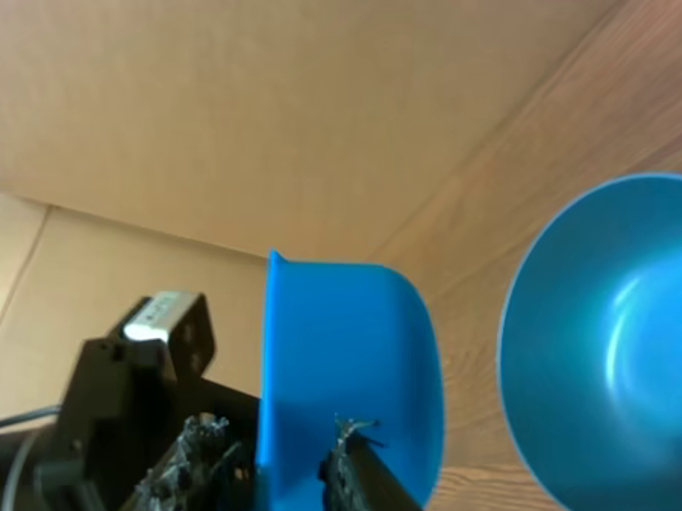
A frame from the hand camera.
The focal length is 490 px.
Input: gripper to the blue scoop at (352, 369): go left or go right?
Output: right
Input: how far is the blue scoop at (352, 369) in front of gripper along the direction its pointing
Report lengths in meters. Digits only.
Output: 0.028
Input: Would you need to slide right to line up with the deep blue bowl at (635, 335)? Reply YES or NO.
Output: YES.
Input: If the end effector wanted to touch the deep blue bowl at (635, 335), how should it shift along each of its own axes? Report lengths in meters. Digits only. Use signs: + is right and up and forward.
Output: 0.209, -0.085, 0.177
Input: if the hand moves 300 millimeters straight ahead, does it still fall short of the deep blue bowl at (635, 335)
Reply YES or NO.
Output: NO.
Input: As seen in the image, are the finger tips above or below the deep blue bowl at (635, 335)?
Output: Below.
